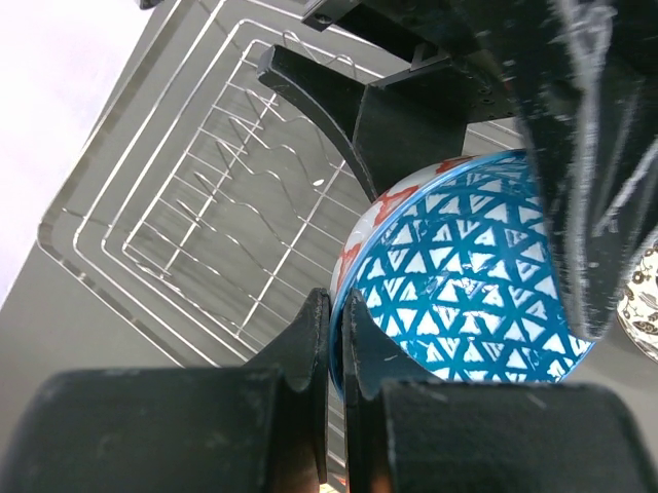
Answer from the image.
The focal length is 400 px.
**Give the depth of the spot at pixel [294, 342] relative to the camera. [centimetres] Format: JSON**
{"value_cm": 9.3}

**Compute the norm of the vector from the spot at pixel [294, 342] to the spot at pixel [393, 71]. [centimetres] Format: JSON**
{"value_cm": 39.3}

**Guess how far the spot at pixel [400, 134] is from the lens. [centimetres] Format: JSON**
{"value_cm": 17.6}

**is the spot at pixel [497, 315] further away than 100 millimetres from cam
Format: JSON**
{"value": true}

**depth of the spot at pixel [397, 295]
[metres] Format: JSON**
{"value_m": 0.174}

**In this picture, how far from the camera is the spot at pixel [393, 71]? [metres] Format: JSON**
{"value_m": 0.420}

